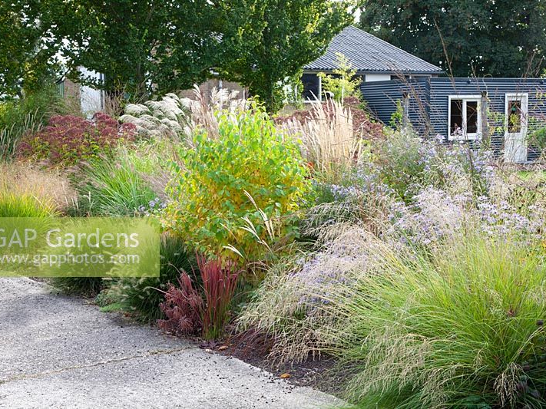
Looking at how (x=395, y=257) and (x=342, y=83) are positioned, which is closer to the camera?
(x=395, y=257)

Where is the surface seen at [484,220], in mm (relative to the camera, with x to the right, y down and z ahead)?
(1503, 114, 4923)

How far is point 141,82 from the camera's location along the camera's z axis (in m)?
17.9

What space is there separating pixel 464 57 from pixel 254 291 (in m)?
37.0

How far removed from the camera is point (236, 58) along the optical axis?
18.5 meters

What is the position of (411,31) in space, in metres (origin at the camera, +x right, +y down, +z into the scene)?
(8.22, -10.32, 41.35)

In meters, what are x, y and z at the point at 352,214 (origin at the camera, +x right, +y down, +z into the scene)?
(0.70, 0.09, 6.17)

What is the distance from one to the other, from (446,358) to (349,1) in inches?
727

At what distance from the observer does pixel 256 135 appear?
6296 mm

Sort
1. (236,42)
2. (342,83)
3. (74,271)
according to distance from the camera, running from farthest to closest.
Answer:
(342,83) → (236,42) → (74,271)

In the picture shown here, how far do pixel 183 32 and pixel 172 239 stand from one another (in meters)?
13.2

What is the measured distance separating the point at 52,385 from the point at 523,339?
2.85 metres

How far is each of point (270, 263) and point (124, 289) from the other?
1266mm

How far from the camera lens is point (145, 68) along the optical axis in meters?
17.8

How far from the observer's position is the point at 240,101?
988 centimetres

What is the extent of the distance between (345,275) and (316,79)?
26251mm

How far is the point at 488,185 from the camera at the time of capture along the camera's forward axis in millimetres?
6346

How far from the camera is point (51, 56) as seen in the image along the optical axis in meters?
17.7

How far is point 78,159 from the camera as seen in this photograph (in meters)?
10.3

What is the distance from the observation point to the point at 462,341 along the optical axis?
11.6 ft

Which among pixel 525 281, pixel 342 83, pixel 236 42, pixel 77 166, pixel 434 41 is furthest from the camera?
pixel 434 41

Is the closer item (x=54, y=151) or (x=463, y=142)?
(x=463, y=142)

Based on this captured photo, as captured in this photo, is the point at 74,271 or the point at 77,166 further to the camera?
the point at 77,166
